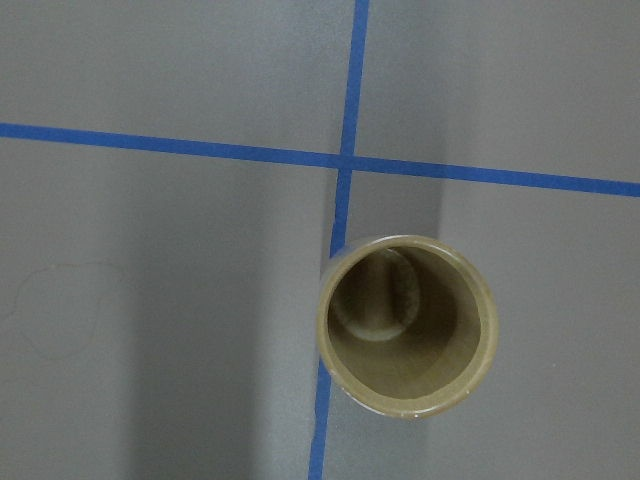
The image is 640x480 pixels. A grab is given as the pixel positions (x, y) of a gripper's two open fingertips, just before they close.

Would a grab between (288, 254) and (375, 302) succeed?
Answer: Yes

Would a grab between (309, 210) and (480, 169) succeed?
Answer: No

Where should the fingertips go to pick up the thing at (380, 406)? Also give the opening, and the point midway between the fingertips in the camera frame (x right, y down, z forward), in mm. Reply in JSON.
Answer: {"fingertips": [[310, 289], [433, 267]], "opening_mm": 90, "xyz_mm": [36, 29, 332]}

